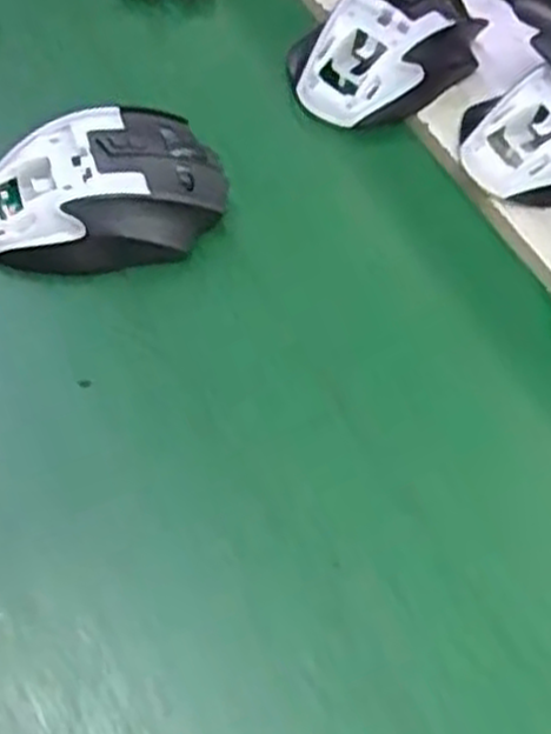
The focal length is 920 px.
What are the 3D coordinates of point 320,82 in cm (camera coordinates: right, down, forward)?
(2.2, -14.5, 48.7)

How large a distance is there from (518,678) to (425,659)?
35 millimetres

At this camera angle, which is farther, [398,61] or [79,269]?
[398,61]

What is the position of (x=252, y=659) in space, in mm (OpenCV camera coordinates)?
(-9, 113, 351)

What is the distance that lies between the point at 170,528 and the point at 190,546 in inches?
0.44

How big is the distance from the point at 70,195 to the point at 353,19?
184 mm

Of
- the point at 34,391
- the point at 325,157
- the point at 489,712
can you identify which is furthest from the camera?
the point at 325,157

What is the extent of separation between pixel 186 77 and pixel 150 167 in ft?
0.342

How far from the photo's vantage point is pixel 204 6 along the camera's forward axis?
52.8cm

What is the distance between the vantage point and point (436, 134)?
1.635 feet

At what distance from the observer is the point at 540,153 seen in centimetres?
46.7

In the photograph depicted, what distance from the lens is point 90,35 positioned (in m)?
0.526

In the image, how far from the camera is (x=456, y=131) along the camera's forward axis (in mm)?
502

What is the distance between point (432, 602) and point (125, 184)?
0.723 ft

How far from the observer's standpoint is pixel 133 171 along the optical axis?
1.357 feet

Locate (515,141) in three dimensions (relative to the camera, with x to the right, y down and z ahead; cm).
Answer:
(11.7, -11.1, 48.2)

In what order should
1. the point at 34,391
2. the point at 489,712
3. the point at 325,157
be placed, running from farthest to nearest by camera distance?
the point at 325,157 → the point at 34,391 → the point at 489,712

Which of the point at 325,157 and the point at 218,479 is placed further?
the point at 325,157

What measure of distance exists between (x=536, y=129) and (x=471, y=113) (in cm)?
3.9

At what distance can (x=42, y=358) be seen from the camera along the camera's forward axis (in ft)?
1.305

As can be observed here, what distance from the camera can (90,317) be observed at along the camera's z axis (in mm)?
409

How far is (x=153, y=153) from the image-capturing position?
0.423m

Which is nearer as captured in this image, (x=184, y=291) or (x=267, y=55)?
(x=184, y=291)
